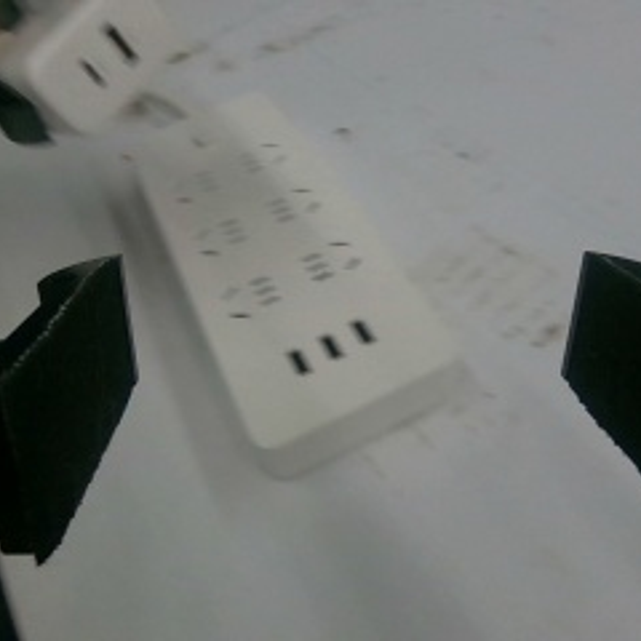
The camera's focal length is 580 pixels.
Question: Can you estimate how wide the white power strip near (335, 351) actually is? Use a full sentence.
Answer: The white power strip near (335, 351) measures 8.5 centimetres across.

